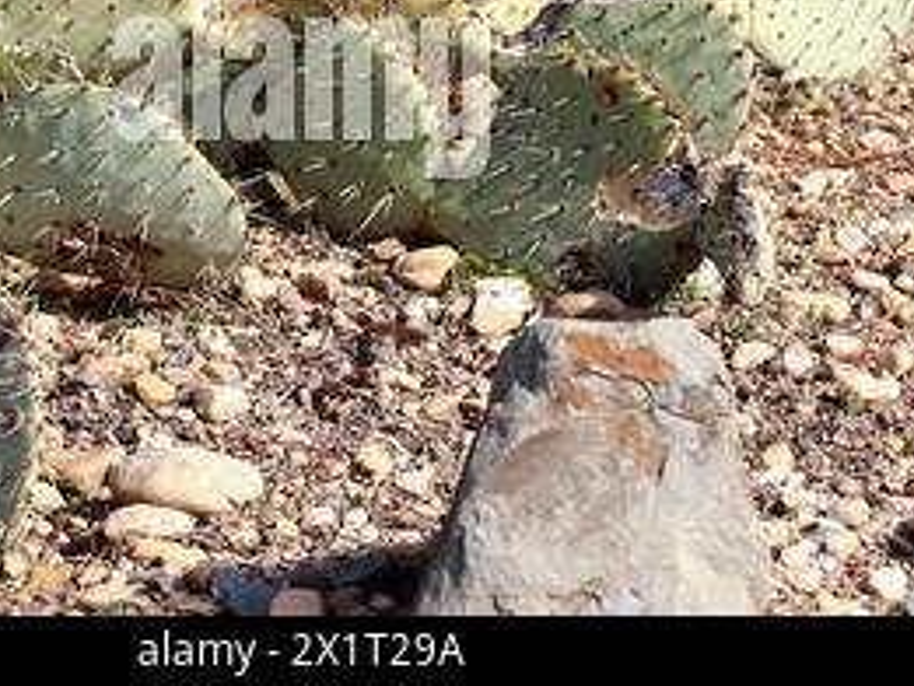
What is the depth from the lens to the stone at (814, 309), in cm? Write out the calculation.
Edge pixels: (776, 305), (852, 307)
Actual size across the line of sight: about 11.1 cm
Size in the image = sqrt((852 - 776)^2 + (307 - 305)^2) = 76 px
Focal length: about 3010 px
Distance = focal length * actual size / size in the image = 3010 * 11.1 / 76 = 439.6 cm
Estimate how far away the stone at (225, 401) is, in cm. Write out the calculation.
Edge pixels: (193, 403), (251, 403)
Actual size across the line of sight: about 7.8 cm
Size in the image = 251 - 193 = 58 px
Distance = focal length * actual size / size in the image = 3010 * 7.8 / 58 = 404.8 cm
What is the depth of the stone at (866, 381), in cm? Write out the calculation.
Edge pixels: (831, 374), (901, 394)
Actual size across the line of sight: about 10.1 cm
Size in the image = sqrt((901 - 831)^2 + (394 - 374)^2) = 73 px
Distance = focal length * actual size / size in the image = 3010 * 10.1 / 73 = 416.5 cm
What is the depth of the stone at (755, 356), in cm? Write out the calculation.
Edge pixels: (729, 358), (776, 353)
Actual size across the line of sight: about 6.6 cm
Size in the image = sqrt((776 - 729)^2 + (358 - 353)^2) = 47 px
Distance = focal length * actual size / size in the image = 3010 * 6.6 / 47 = 422.7 cm
